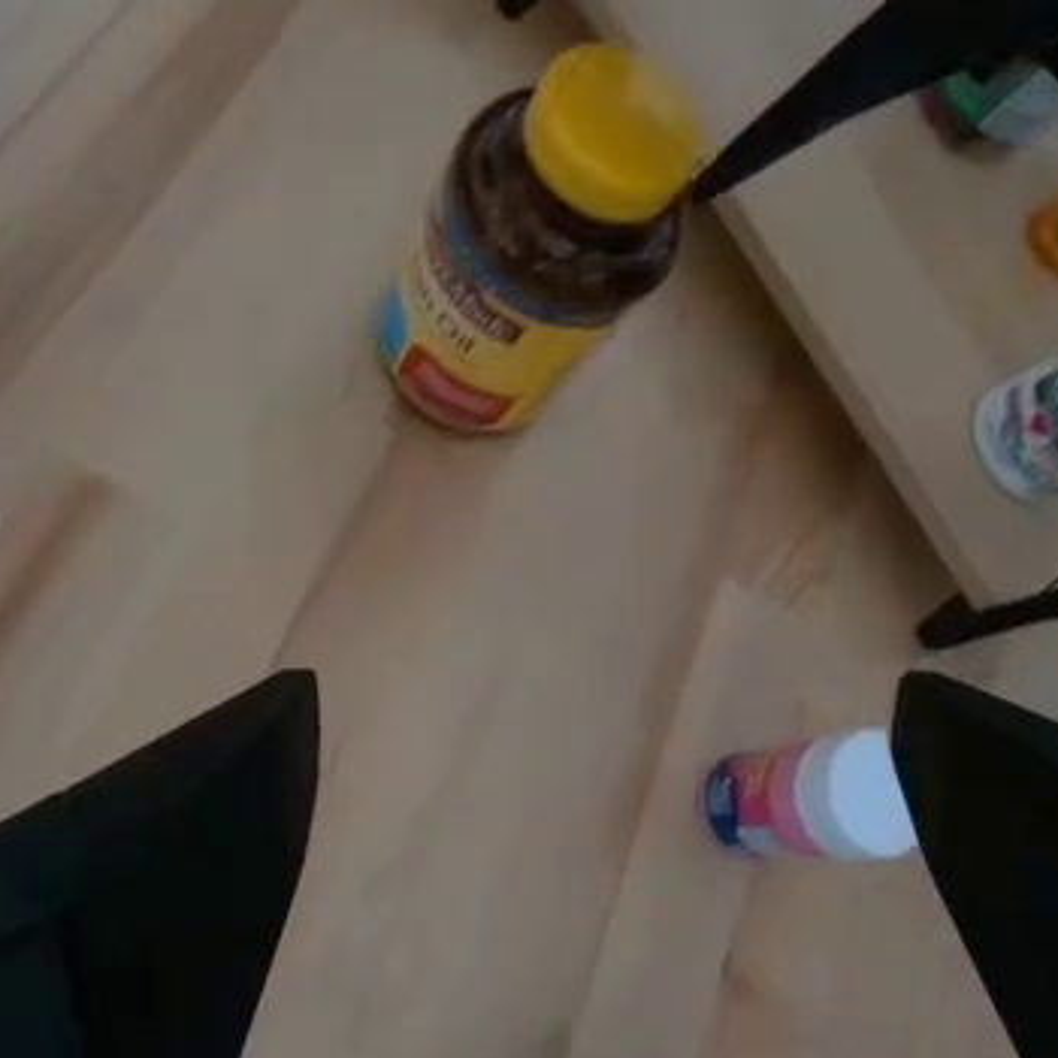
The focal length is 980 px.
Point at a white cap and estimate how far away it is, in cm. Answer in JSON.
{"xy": [856, 811], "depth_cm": 28.9}
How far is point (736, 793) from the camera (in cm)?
33.7
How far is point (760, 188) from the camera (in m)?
0.39
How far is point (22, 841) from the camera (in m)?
0.07
